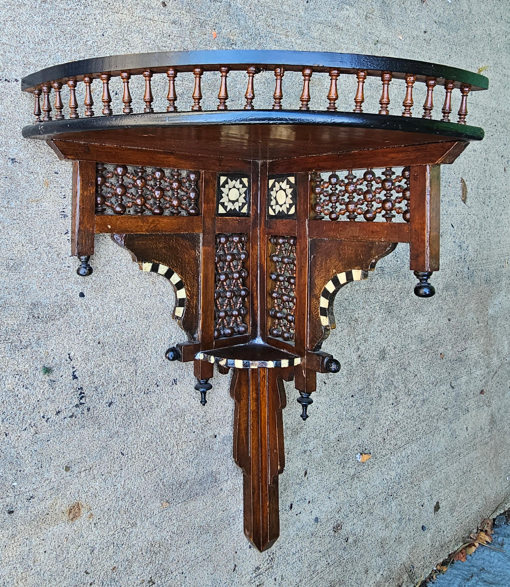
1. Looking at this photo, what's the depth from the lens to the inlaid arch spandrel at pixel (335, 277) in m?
1.20 meters
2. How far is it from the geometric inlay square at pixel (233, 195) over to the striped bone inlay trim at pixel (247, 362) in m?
0.27 meters
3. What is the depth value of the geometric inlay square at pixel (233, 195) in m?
1.24 meters
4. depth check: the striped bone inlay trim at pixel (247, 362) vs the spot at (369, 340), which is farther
the spot at (369, 340)
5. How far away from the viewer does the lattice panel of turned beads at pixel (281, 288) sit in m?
1.28 meters
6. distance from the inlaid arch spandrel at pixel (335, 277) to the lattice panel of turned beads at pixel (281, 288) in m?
0.12 meters
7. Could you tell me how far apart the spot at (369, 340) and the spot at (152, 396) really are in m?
0.48 meters
